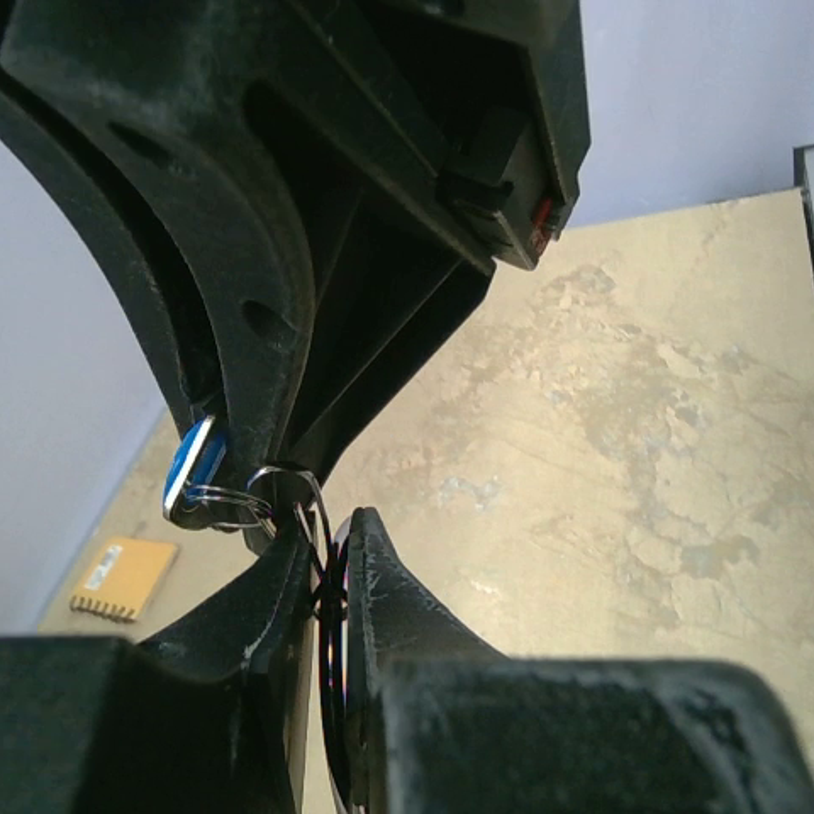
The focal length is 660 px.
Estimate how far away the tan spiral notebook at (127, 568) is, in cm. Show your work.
Real size ≈ 8.1 cm
Edge pixels: (99, 614), (145, 541)
Size in pixels = √((145 - 99)² + (614 - 541)²) = 86 px
Distance from the camera = focal length × real size / size in pixels = 660 × 8.1 / 86 = 62.2 cm
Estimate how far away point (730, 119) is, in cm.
63.7
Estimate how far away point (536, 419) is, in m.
0.576
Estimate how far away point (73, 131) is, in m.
0.069
